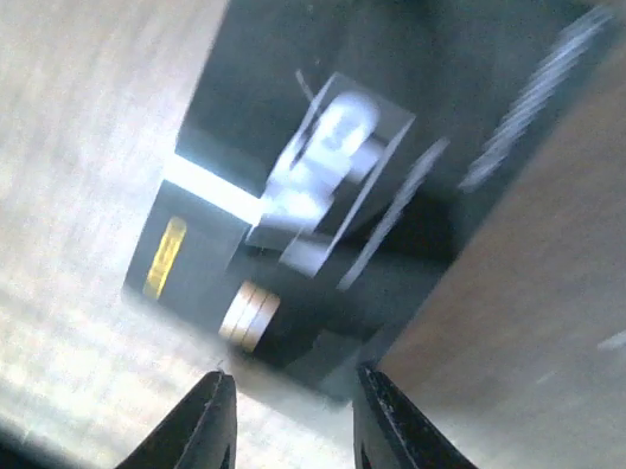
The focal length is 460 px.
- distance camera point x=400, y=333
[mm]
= 90
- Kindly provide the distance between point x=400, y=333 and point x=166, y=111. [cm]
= 6.0
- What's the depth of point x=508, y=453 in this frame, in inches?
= 3.8
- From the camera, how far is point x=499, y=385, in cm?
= 9.1
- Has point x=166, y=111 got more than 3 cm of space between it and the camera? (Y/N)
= Y
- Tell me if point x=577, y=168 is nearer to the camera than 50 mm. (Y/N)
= N
